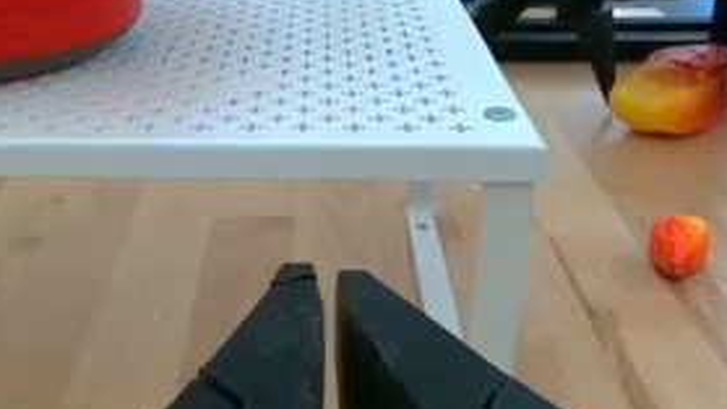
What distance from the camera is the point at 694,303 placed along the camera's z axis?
42.7 centimetres

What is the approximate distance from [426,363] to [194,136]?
0.181 metres

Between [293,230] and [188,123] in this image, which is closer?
[188,123]

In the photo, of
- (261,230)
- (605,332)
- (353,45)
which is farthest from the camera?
(261,230)

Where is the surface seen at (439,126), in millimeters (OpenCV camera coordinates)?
(22, -24, 258)

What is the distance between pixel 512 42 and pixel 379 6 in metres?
0.390

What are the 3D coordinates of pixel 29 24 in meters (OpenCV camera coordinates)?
(-0.113, -0.061, 0.270)

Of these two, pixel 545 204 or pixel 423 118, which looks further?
pixel 545 204

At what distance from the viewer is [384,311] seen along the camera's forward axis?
9.3 centimetres

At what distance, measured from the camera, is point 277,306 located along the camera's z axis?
0.093 metres

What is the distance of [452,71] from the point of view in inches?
12.00

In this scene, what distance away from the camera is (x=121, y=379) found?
358 millimetres

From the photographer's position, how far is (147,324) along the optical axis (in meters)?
0.393

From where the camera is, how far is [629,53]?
767 mm

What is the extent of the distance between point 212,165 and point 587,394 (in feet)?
0.658

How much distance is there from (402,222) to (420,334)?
1.324ft

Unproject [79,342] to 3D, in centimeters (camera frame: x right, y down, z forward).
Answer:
(-13.1, 6.4, 37.9)

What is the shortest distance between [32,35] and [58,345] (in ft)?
0.530

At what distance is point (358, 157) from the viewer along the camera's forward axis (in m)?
0.247

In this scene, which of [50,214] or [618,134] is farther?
[618,134]

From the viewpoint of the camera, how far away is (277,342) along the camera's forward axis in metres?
0.083

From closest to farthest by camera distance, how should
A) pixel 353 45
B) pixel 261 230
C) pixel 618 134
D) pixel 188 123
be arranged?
1. pixel 188 123
2. pixel 353 45
3. pixel 261 230
4. pixel 618 134

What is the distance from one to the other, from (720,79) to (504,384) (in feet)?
1.915
